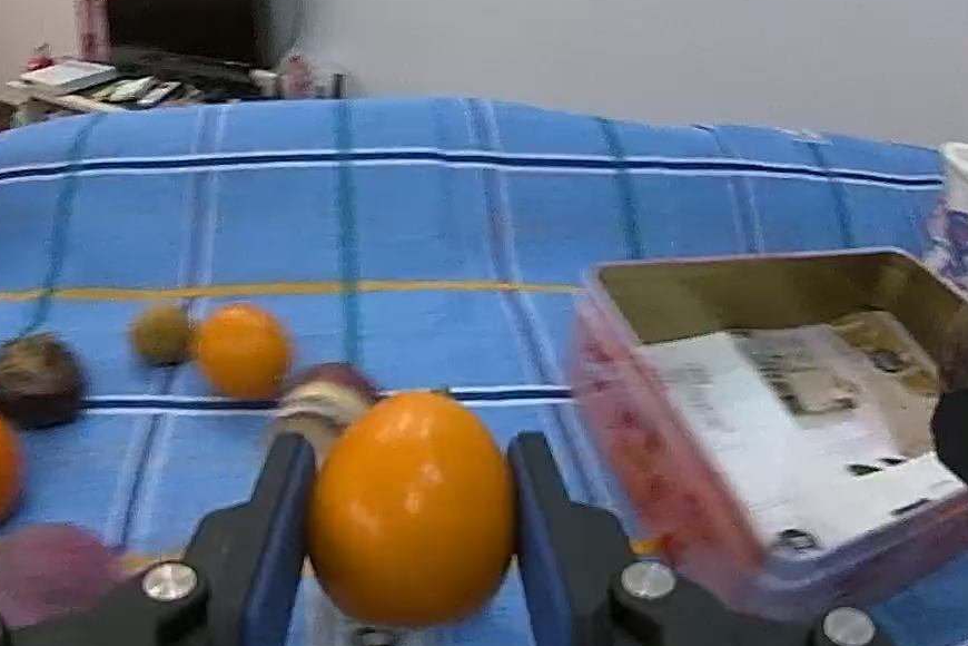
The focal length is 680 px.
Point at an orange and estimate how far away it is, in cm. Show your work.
Position in the image: (412, 507)
Endpoints: (309, 510), (514, 510)
Apparent size = 514 - 309 = 205 px
Actual size ≈ 3.2 cm
Depth = focal length * actual size / apparent size = 680 * 3.2 / 205 = 10.6 cm
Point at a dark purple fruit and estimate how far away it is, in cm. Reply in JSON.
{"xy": [36, 379], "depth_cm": 23.3}
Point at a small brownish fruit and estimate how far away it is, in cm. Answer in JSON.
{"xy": [161, 334], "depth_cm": 27.4}
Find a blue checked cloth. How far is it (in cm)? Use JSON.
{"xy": [317, 212], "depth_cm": 35.4}
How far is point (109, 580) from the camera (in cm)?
14.2
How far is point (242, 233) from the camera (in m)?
0.346
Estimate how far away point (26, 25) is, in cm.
267.1
